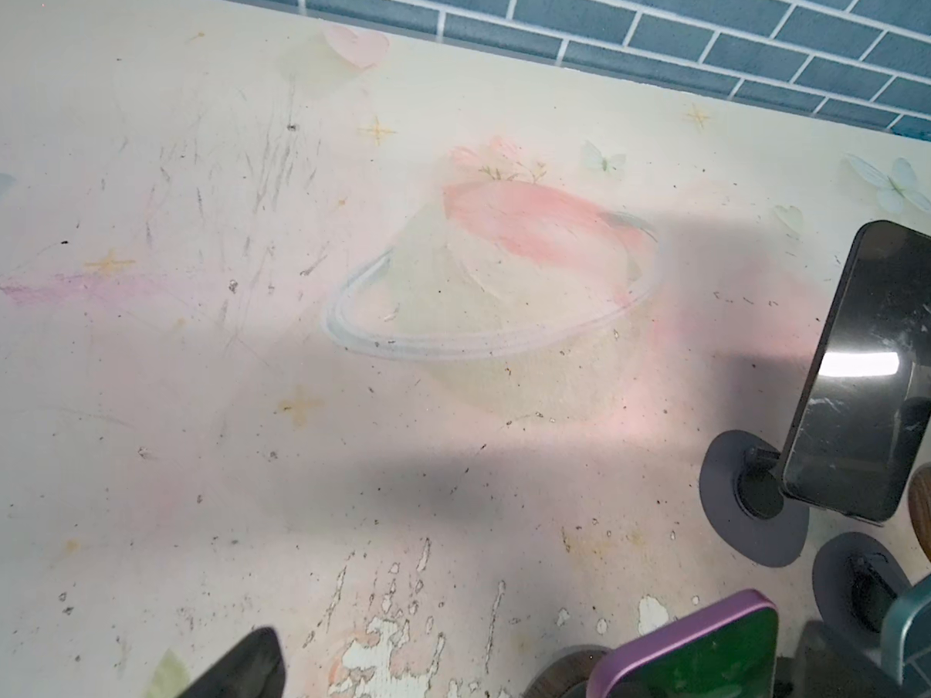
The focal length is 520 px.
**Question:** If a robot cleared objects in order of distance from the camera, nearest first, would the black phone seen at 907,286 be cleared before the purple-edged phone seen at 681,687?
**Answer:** no

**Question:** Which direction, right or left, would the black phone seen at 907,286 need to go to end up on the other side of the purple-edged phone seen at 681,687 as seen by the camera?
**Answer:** left

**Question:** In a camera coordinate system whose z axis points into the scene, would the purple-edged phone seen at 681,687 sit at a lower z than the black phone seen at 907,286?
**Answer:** yes

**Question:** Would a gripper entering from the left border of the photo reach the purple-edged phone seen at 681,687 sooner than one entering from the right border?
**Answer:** no

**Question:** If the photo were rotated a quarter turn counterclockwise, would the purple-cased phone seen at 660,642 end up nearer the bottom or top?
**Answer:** top

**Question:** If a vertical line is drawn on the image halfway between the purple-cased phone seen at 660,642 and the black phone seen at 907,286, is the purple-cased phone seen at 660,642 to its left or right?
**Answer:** left

